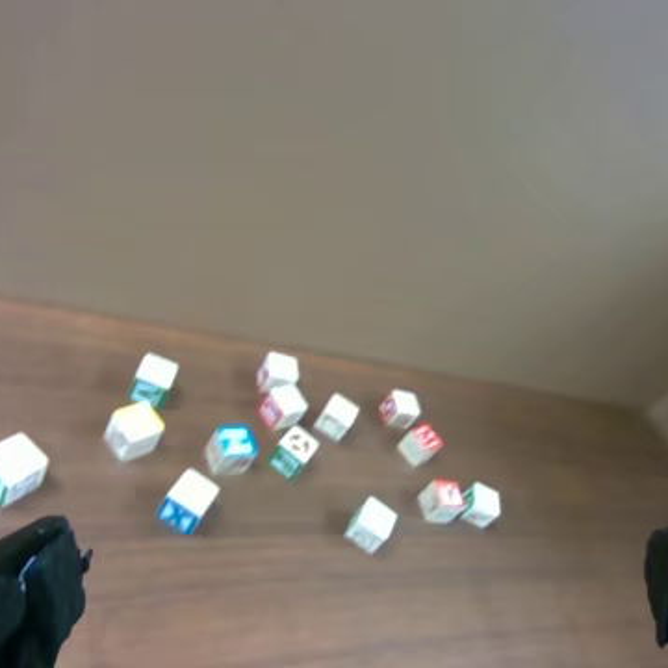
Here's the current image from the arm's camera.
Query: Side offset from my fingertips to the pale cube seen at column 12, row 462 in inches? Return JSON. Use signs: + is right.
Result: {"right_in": -9.5}
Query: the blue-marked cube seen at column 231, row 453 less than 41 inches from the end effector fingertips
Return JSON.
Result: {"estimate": true}
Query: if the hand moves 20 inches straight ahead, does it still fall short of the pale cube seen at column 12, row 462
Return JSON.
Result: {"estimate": false}
